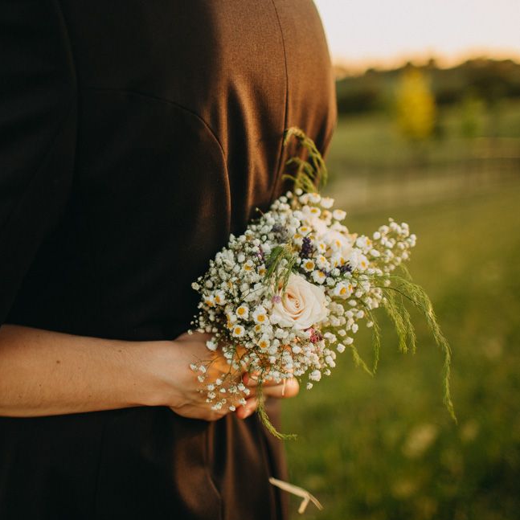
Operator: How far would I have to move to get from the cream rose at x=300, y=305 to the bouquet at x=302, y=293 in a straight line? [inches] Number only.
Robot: 0.5
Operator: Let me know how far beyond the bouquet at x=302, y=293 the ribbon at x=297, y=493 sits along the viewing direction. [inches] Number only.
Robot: 4.3
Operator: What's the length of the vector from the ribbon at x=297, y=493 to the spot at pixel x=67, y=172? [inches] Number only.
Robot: 15.7
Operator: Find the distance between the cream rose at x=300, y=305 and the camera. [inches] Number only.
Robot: 28.0
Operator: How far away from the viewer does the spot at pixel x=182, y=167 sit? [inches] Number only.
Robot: 26.3
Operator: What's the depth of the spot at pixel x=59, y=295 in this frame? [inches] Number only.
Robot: 27.5
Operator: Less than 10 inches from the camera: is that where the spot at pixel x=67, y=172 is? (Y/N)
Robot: N
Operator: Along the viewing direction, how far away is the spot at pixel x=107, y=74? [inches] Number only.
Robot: 24.7
